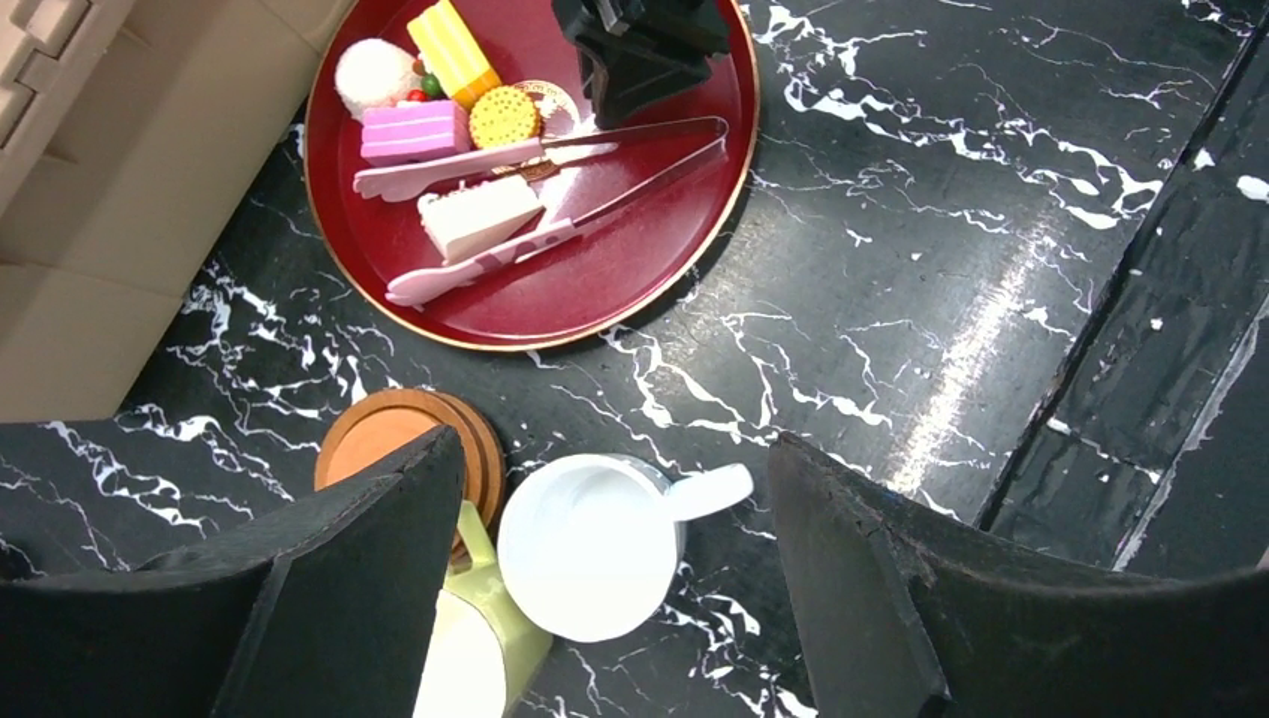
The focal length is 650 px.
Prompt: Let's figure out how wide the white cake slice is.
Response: Roughly 3.7 centimeters.

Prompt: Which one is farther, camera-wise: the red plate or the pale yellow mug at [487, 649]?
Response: The red plate is further.

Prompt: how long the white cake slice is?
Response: Approximately 7.2 centimeters.

